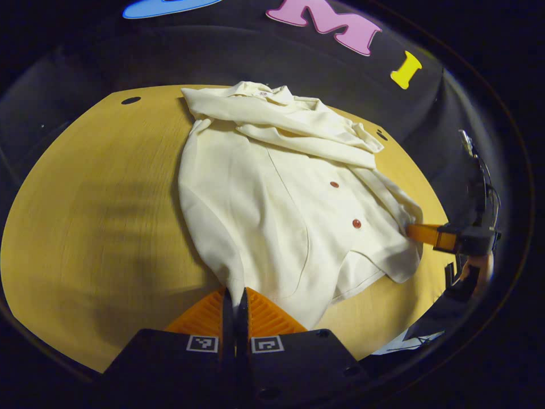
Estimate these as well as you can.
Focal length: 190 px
The point at (268, 278) — depth in metres?
Answer: 0.155 m
I need the actual distance from the point at (211, 280) to the point at (336, 229), not the on-screen one. Give it in metres.
Answer: 0.159 m
the depth at the point at (211, 280) in metres?
Answer: 0.146 m
